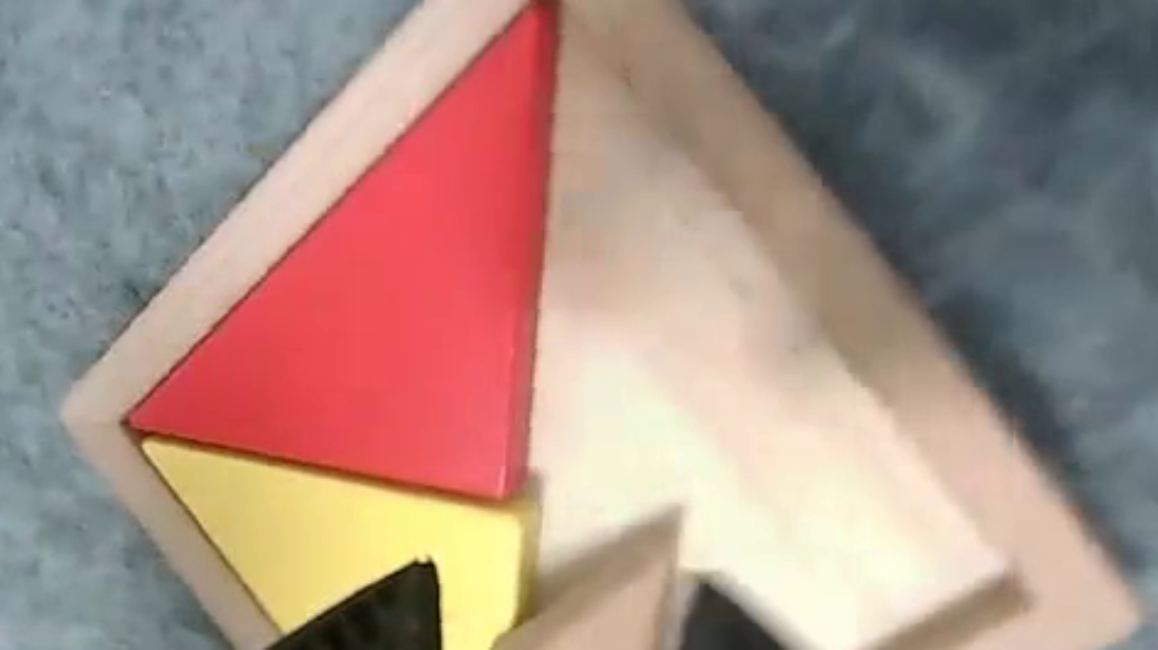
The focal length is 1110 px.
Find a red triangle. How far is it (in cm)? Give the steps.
Position in the image: (374, 359)
Endpoints: (336, 206), (529, 394)
Span in the image = sqrt((529 - 336)^2 + (394 - 206)^2) = 269 px
Actual span: about 4.1 cm
Distance from the camera = focal length * actual span / span in the image = 1110 * 4.1 / 269 = 16.9 cm
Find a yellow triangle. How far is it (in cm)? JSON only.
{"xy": [302, 535], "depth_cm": 18.9}
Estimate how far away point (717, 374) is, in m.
0.158
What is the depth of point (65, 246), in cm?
20.7
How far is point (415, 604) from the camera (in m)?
0.118
